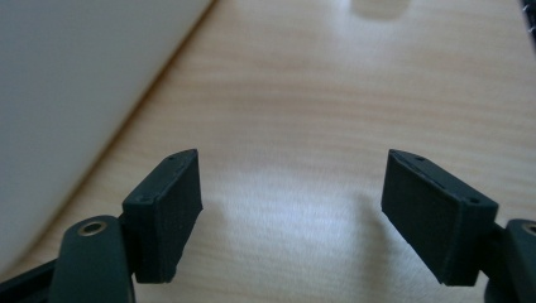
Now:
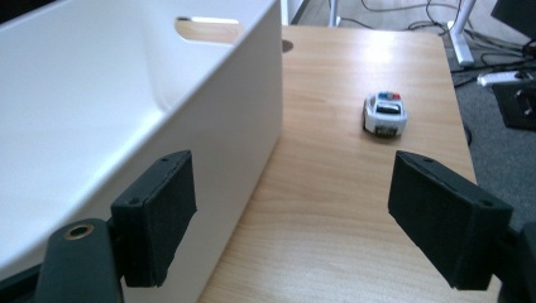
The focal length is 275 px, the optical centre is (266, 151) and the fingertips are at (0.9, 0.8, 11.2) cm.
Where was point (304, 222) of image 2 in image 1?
[256, 99]
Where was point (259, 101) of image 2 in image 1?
out of view
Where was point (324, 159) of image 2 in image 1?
[295, 15]
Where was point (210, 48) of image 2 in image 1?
out of view
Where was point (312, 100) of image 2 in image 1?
out of view
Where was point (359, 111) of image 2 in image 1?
out of view
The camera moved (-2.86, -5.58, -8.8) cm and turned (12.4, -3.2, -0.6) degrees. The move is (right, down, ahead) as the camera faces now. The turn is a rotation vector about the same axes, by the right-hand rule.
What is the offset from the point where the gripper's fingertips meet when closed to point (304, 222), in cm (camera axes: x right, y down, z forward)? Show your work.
Match in image 1: (256, 99)
Lens distortion: small
Without the rotation = (256, 99) rotated by (-12.4, 3.2, 0.6) degrees = (272, 159)
Disparity in y = 159 − 222 = -63 px
Pixels from centre = 159 − 151 = 8 px
Depth = (focal length × move down − pixels from centre × move ahead) / disparity = (275 × (-5.58) − 8 × (-8.8)) / (-63) = (-1534.5 − (-70.4)) / (-63) = -1464.1 / (-63) = 23.2 cm
Right of the camera = (x − centre x) × depth / focal length = (304 − 266) × 23.2 / 275 = 3.2 cm
Down from the camera = (y − centre y) × depth / focal length = (222 − 151) × 23.2 / 275 = 6.0 cm
Offset = (right, down, depth) − fingertips = (3.2, 6.0, 23.2) − (0.9, 0.8, 11.2) = (2.3, 5.2, 12.0) cm
Between the fingers? no
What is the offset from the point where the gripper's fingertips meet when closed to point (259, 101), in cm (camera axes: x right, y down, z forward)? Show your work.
Match in image 1: out of view, so can't triangulate
Estimated depth ≈ 22.7 cm
Right of the camera = (x − centre x) × depth / focal length = (259 − 266) × 22.7 / 275 = -0.6 cm
Down from the camera = (y − centre y) × depth / focal length = (101 − 151) × 22.7 / 275 = -4.1 cm
Offset = (right, down, depth) − fingertips = (-0.6, -4.1, 22.7) − (0.9, 0.8, 11.2) = (-1.5, -4.9, 11.5) cm
Between the fingers? no
